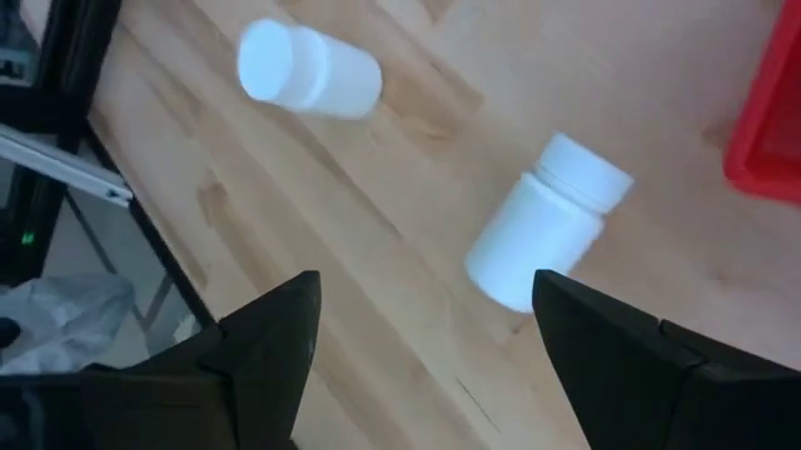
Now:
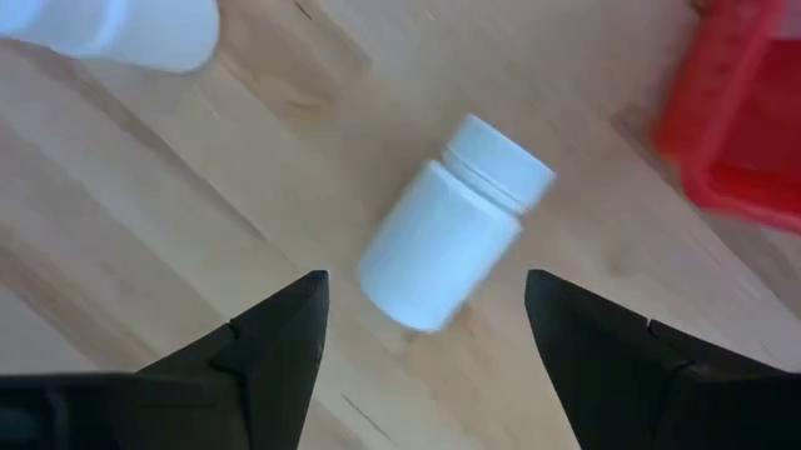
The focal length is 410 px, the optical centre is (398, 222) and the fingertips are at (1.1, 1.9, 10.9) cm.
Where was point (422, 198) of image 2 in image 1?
[517, 202]
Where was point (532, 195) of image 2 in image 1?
[611, 197]
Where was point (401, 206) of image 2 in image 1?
[501, 209]
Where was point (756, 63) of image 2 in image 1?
[789, 47]
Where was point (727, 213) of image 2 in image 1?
[778, 197]
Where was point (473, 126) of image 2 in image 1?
[556, 141]
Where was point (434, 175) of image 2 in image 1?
[527, 183]
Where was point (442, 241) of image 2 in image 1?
[530, 234]
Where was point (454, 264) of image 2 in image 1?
[541, 253]
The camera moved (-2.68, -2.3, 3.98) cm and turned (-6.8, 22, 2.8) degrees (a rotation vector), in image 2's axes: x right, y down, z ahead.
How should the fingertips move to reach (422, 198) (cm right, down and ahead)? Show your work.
Same point in image 1: (517, 202)
Lens distortion: small
Corrected for the turn = (517, 202) rotated by (6.8, -22, -2.8) degrees = (354, 152)
Shift in x = 354 - 422 = -68 px
Pixels from centre = 354 - 398 = -44 px
Depth = (focal length * move right - pixels from centre * move ahead) / shift = (410 * (-2.68) - (-44) * 3.98) / (-68) = (-1098.8 - (-175.12)) / (-68) = -923.68 / (-68) = 13.6 cm
Right of the camera = (x - centre x) * depth / focal length = (422 - 398) * 13.6 / 410 = 0.8 cm
Down from the camera = (y - centre y) * depth / focal length = (198 - 222) * 13.6 / 410 = -0.8 cm
Offset = (right, down, depth) - fingertips = (0.8, -0.8, 13.6) - (1.1, 1.9, 10.9) = (-0.3, -2.7, 2.7) cm
Between the fingers? no
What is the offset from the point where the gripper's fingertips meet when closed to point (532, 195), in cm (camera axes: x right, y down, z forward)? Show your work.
Same point in image 1: (611, 197)
Lens distortion: small
Corrected for the turn = (611, 197) rotated by (6.8, -22, -2.8) degrees = (436, 147)
Shift in x = 436 - 532 = -96 px
Pixels from centre = 436 - 398 = 38 px
Depth = (focal length * move right - pixels from centre * move ahead) / shift = (410 * (-2.68) - 38 * 3.98) / (-96) = (-1098.8 - 151.24) / (-96) = -1250.04 / (-96) = 13.0 cm
Right of the camera = (x - centre x) * depth / focal length = (532 - 398) * 13.0 / 410 = 4.2 cm
Down from the camera = (y - centre y) * depth / focal length = (195 - 222) * 13.0 / 410 = -0.9 cm
Offset = (right, down, depth) - fingertips = (4.2, -0.9, 13.0) - (1.1, 1.9, 10.9) = (3.1, -2.8, 2.1) cm
Between the fingers? no
